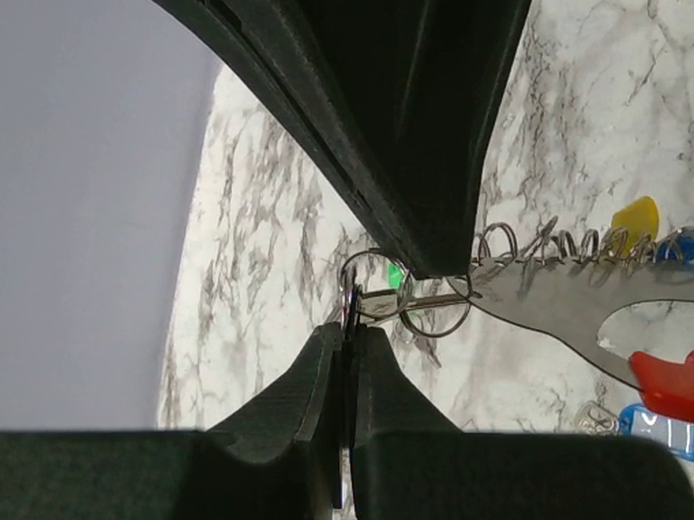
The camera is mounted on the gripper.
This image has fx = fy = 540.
Q1. distance from camera to the spot at pixel x=601, y=53? A rough figure will do.
A1. 12 in

Q2. What depth would a depth sensor at the camera report for the spot at pixel x=469, y=402? A rough figure will do.
A2. 14 in

Q3. Estimate the camera's range to the spot at pixel x=550, y=106. A rough figure will do.
A3. 13 in

